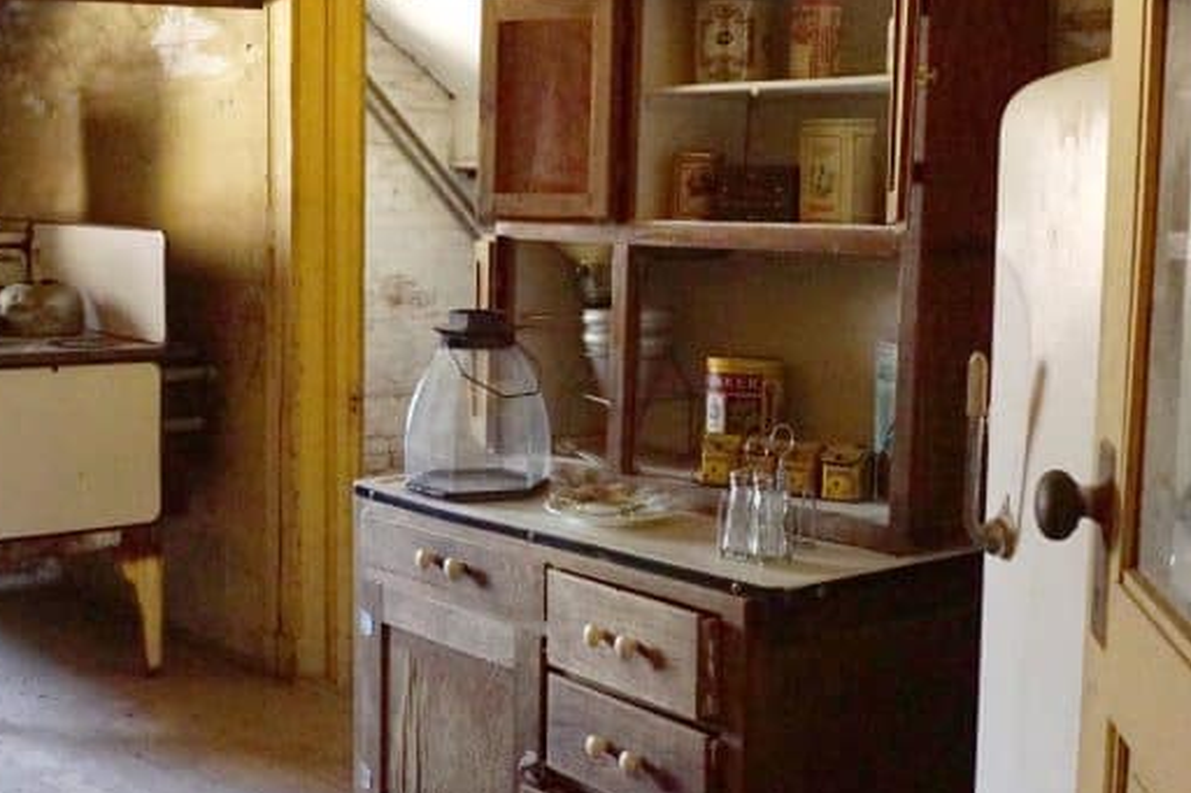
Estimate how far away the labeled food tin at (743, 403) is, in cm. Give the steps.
Opposite edges: (743, 357), (743, 440)
Actual size ≈ 14.6 cm
Apparent size = 440 − 357 = 83 px
Focal length ≈ 1680 px
Distance = focal length × actual size ÷ apparent size = 1680 × 14.6 ÷ 83 = 295.5 cm
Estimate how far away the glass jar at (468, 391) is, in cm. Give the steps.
Opposite edges: (476, 307), (476, 499)
Actual size ≈ 36.8 cm
Apparent size = 499 − 307 = 192 px
Distance = focal length × actual size ÷ apparent size = 1680 × 36.8 ÷ 192 = 322.0 cm
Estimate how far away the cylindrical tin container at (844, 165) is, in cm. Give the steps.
Opposite edges: (839, 118), (839, 225)
Actual size ≈ 17.3 cm
Apparent size = 225 − 118 = 107 px
Distance = focal length × actual size ÷ apparent size = 1680 × 17.3 ÷ 107 = 271.6 cm
